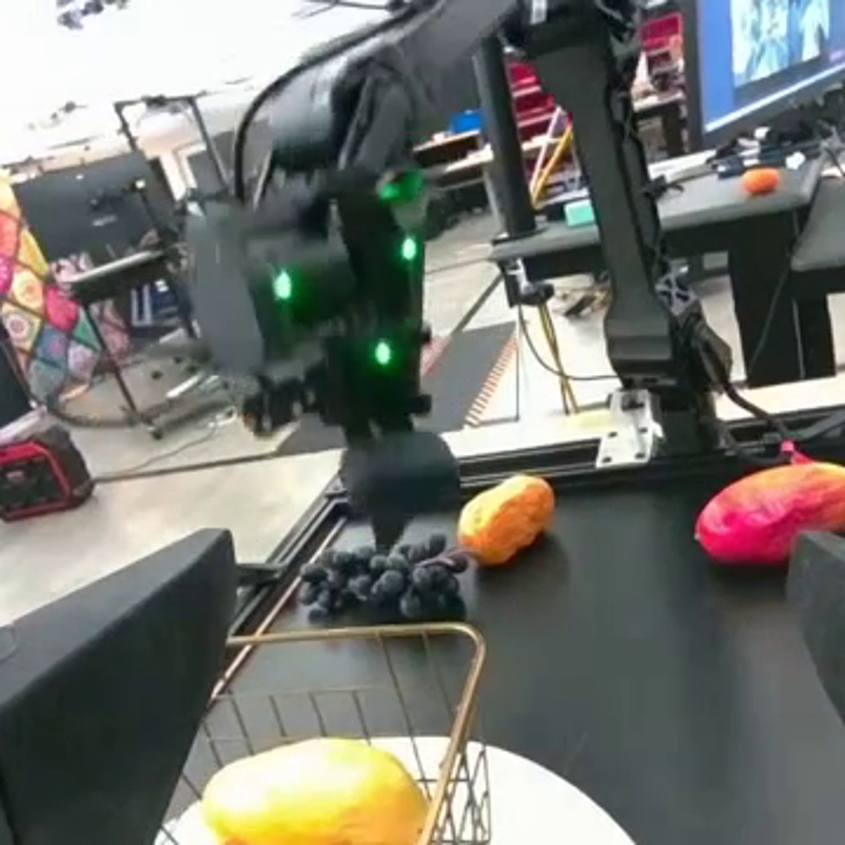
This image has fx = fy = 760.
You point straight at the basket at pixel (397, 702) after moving 4.6 centimeters left and 29.7 centimeters down.
